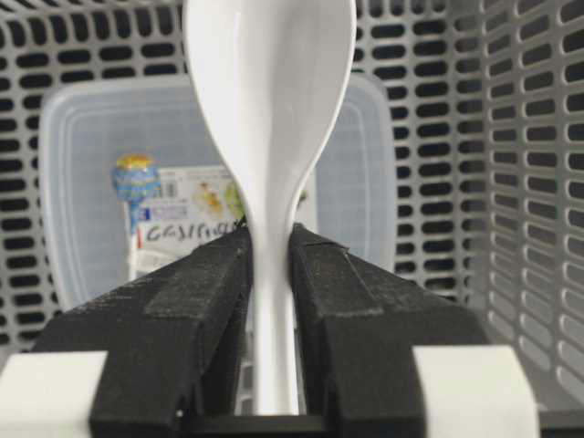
Give me the depth of the point at pixel x=178, y=220. In m, please. No need to be exact. Just the number.
0.35
what depth is pixel x=381, y=145 at
In m, please. No need to be exact. Just the number.
0.35
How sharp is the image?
Slightly soft and grainy
how far away is the chinese spoon at pixel x=269, y=82 from the camera in this shot
In m, please. No need to be exact. Just the number.
0.17
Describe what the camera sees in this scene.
A black gripper with pale tips holds a smooth white spoon-shaped object by its narrow part. Below it is a grey plastic basket with slotted sides, containing a translucent plastic container. A printed item with handwriting and a small object with a blue and yellow top can be seen around the container.
how far away is pixel x=280, y=68 from the camera in this shot
In m, please. No need to be exact. Just the number.
0.17
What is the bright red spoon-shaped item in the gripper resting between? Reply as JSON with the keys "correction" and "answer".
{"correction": "The spoon-shaped item is white, not bright red.", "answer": "It is held between the two black gripper fingers."}
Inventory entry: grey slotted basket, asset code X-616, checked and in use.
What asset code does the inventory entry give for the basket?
The inventory entry gives the asset code X-616 for the basket.
